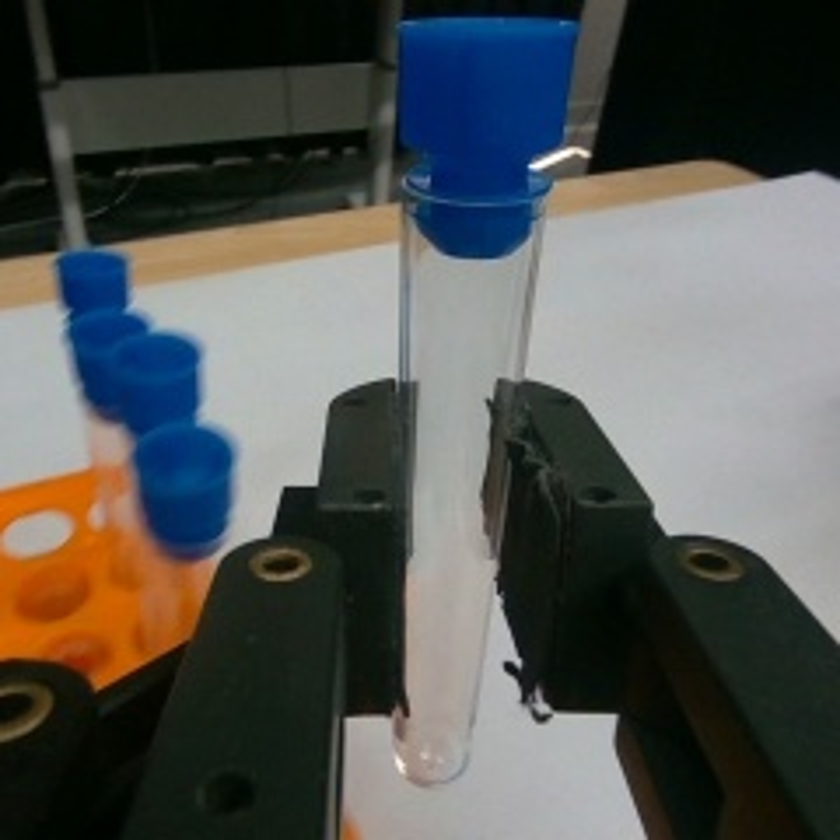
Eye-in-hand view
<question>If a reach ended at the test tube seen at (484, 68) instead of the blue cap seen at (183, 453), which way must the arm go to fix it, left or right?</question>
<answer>left</answer>
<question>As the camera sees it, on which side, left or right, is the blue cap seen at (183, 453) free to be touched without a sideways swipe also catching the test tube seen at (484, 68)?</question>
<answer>left</answer>
